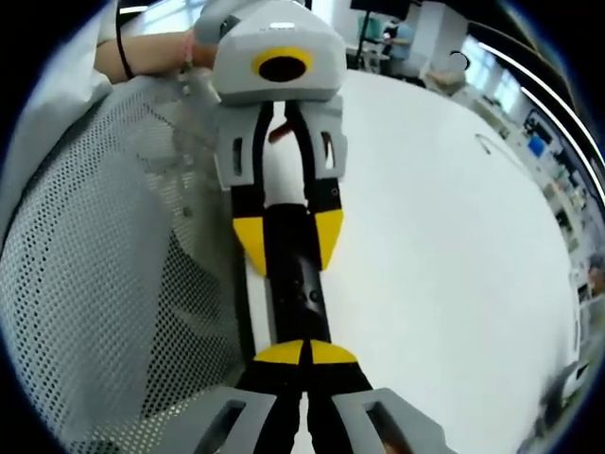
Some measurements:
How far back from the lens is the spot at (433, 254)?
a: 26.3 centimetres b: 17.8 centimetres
b
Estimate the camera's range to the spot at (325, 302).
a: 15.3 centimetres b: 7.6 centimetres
a
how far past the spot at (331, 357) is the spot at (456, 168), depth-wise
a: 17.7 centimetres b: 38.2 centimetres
a
